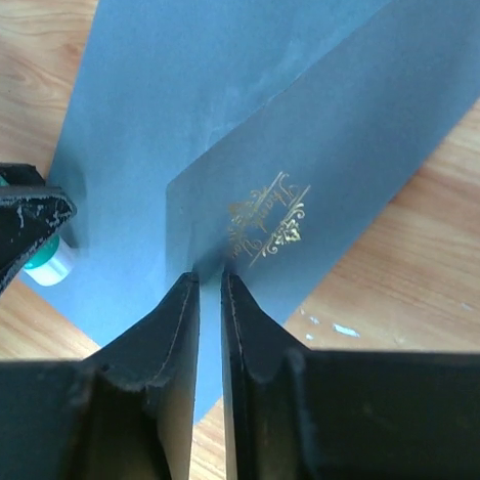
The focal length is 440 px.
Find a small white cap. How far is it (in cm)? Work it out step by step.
Pixel: (55, 269)
Edge pixels: (35, 281), (73, 249)
Span in the image = sqrt((73 - 35)^2 + (281 - 249)^2) = 50 px
True span: about 1.9 cm
Distance = focal length * true span / span in the image = 440 * 1.9 / 50 = 16.7 cm
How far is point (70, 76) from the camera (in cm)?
15.8
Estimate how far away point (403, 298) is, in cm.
13.6
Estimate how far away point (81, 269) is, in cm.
19.1
